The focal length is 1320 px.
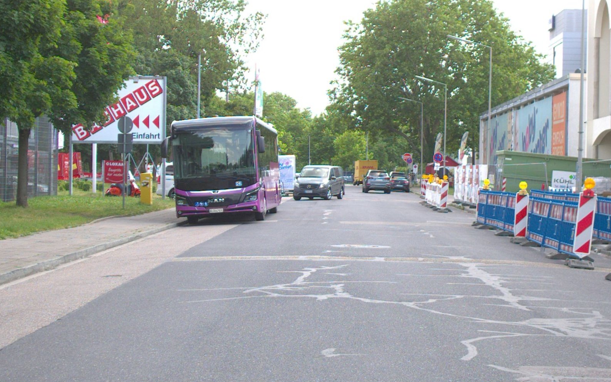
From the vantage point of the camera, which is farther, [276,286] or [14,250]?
[14,250]

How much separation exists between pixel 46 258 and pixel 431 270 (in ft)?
21.3

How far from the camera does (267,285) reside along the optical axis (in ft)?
56.6

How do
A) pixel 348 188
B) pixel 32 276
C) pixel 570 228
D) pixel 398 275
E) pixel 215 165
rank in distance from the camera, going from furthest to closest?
pixel 348 188 → pixel 215 165 → pixel 570 228 → pixel 32 276 → pixel 398 275

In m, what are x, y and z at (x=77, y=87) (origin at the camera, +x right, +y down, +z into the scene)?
(-6.91, -3.13, 40.26)

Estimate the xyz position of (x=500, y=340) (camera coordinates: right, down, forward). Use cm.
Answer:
(179, 136, 1216)

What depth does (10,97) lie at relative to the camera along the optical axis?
32529mm

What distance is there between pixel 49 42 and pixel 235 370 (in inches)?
986

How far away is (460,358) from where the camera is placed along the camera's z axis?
10897mm

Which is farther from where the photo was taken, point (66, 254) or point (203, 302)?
point (66, 254)

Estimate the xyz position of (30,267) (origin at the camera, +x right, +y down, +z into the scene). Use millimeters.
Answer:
(-4187, 1157, 20168)

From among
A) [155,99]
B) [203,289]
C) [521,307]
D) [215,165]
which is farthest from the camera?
[155,99]

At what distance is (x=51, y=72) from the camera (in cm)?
3435

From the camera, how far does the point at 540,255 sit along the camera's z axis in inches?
992

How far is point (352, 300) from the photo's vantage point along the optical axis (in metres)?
15.4

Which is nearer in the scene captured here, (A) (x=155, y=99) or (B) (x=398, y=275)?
(B) (x=398, y=275)

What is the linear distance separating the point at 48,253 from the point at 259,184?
54.2ft

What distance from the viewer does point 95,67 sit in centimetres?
3992

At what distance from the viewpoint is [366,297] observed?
15.8 meters

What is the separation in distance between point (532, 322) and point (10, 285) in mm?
8107

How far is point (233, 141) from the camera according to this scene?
4070 cm

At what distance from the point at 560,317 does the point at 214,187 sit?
2552cm

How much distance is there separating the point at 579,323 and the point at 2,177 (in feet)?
105
